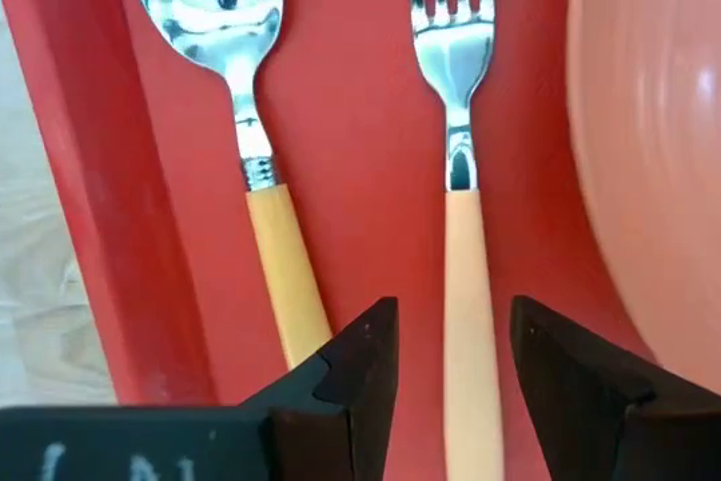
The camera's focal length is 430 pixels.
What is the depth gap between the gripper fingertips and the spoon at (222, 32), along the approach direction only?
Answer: 2.2 inches
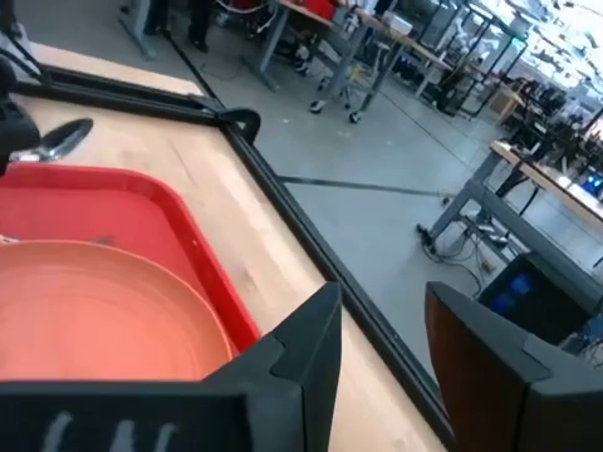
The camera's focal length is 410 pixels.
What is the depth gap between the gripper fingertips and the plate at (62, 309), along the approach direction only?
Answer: 7.8 inches
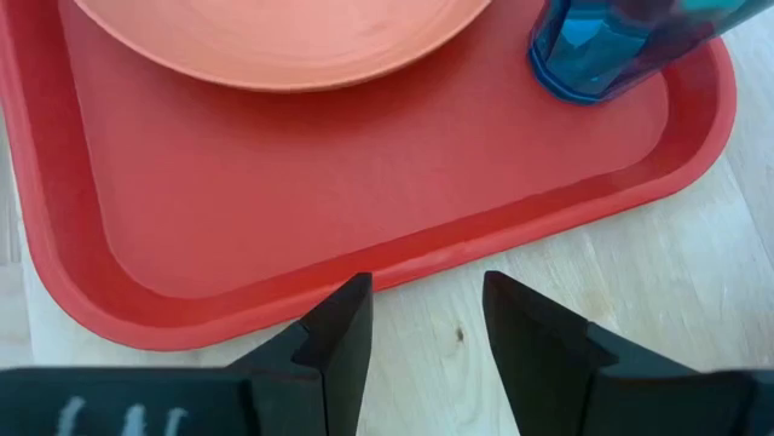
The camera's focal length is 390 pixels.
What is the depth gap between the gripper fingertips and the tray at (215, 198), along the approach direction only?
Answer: 3.4 inches
